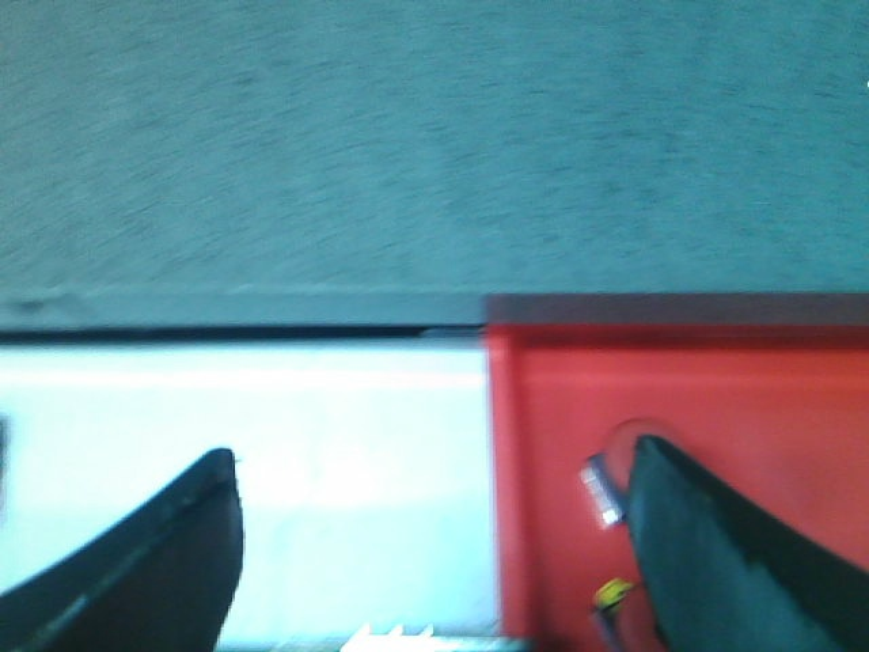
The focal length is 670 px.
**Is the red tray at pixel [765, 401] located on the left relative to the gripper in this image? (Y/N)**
N.

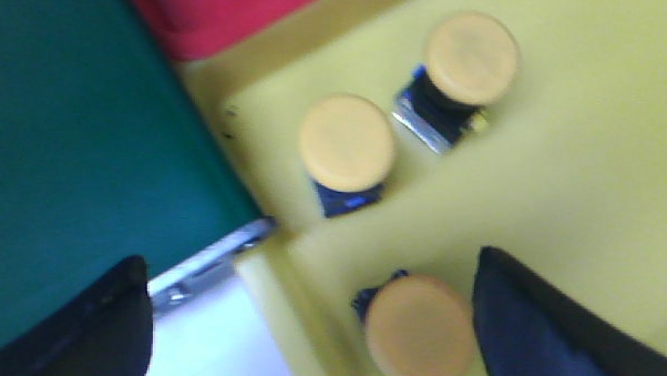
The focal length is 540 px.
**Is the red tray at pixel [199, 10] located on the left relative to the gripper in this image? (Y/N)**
Y.

